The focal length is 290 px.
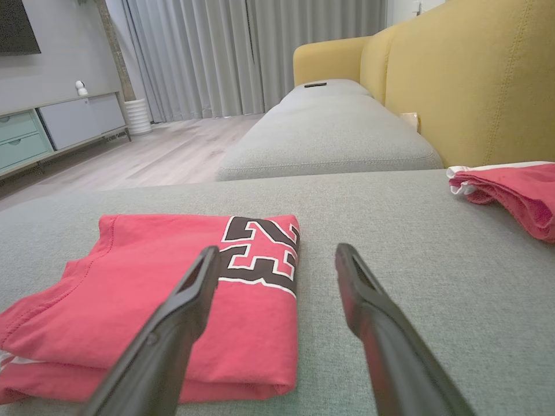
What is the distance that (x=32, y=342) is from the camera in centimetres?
16.9

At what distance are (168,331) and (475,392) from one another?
0.585ft

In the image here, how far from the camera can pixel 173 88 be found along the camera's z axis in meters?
3.871

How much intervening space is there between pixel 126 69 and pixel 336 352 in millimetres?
3819

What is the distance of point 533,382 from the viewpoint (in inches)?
5.93

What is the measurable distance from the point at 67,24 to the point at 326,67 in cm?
249.5

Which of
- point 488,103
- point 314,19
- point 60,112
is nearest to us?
point 488,103

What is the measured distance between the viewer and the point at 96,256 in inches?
10.30

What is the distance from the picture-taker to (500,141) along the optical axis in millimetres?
540

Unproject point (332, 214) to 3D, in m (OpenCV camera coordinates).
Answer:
(0.062, 0.007, 0.325)

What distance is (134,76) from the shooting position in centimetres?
371.0

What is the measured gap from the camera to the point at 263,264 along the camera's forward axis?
20.5cm

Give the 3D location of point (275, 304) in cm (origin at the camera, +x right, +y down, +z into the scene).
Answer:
(-0.1, 6.2, 17.7)

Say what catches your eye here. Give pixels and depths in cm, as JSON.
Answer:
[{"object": "garment", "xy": [134, 294], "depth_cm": 19.5}]

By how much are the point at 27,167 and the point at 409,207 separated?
9.569 feet

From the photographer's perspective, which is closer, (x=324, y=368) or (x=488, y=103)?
(x=324, y=368)

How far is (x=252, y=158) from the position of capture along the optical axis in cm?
71.7

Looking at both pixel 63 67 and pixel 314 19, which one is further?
pixel 314 19
